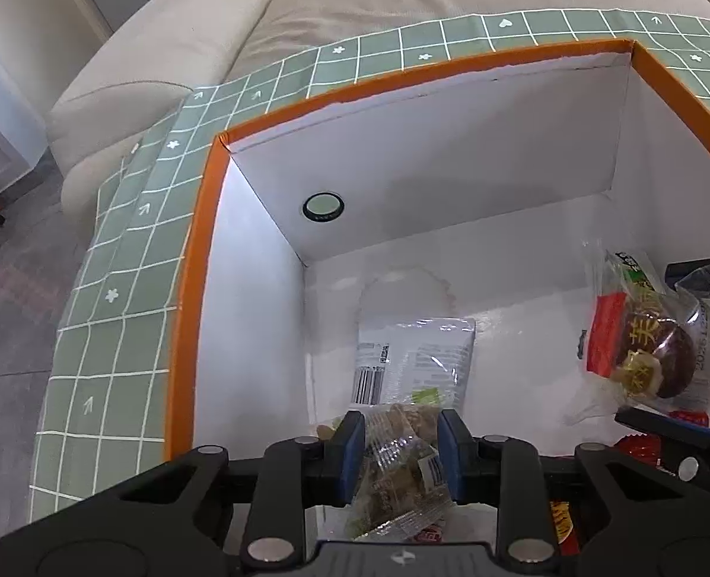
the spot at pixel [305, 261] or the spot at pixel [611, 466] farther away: The spot at pixel [305, 261]
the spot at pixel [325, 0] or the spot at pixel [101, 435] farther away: The spot at pixel [325, 0]
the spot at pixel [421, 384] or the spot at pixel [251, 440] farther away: The spot at pixel [421, 384]
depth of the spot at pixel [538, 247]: 9.6 inches
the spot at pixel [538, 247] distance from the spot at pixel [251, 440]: 7.5 inches
